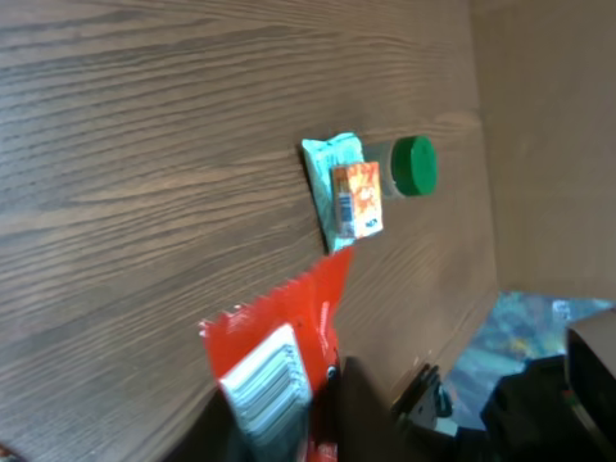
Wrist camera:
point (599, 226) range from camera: 80.1 cm
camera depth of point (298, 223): 42.4 cm
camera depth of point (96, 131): 26.8 cm
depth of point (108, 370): 27.1 cm
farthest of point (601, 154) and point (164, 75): Point (601, 154)
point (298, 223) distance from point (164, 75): 18.7 cm
